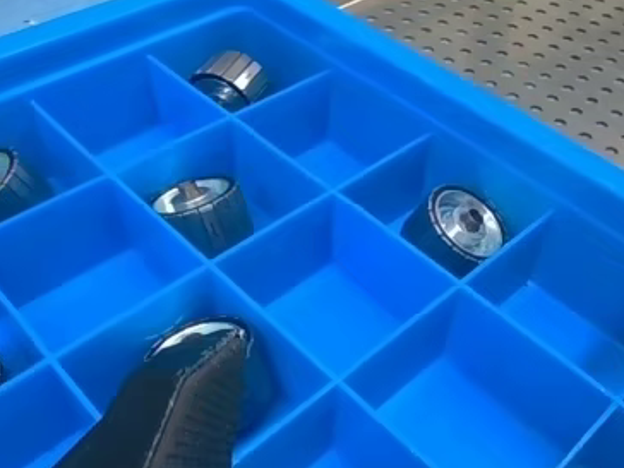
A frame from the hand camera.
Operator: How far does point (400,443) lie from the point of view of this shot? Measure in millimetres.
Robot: 164 mm
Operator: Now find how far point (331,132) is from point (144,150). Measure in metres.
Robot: 0.078 m
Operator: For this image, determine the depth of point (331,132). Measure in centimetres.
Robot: 29.5 cm
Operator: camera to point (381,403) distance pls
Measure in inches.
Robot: 8.0 in
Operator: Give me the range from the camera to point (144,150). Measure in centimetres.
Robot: 28.7 cm
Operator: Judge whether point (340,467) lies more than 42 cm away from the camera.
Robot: no
